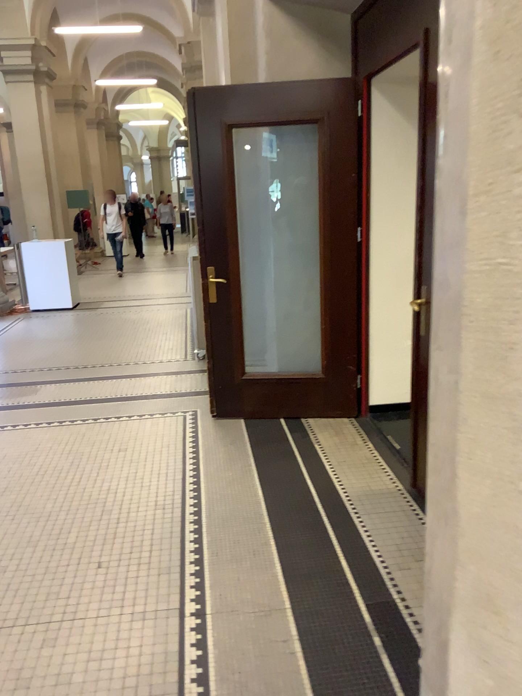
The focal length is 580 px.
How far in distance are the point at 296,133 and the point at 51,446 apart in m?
2.58

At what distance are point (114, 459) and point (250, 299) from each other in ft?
4.68

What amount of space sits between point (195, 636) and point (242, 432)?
1.83 meters

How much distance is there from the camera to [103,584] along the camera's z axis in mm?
2361

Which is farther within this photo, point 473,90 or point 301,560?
point 301,560

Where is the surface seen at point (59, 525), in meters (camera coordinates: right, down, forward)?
(-0.99, 0.87, 2.81)

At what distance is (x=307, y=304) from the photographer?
13.3 ft

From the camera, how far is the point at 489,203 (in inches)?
27.6

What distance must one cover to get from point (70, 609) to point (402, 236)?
9.20 ft

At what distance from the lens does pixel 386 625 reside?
208 cm

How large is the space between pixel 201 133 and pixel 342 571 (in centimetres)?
266

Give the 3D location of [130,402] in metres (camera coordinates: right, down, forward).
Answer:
(-1.02, 0.44, 4.48)

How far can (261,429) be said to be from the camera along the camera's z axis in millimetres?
3861

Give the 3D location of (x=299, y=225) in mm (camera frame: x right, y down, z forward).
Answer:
(250, -814, 3900)

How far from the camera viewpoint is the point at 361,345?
390 centimetres

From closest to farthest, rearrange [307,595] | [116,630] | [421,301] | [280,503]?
[421,301]
[116,630]
[307,595]
[280,503]

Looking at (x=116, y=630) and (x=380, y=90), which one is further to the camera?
(x=380, y=90)

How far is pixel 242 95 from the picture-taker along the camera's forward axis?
356 cm

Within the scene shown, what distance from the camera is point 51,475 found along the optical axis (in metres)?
3.32

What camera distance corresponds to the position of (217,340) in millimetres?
3879

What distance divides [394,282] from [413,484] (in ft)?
4.93

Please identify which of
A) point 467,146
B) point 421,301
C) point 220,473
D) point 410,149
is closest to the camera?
point 467,146

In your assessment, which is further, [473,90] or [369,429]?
[369,429]
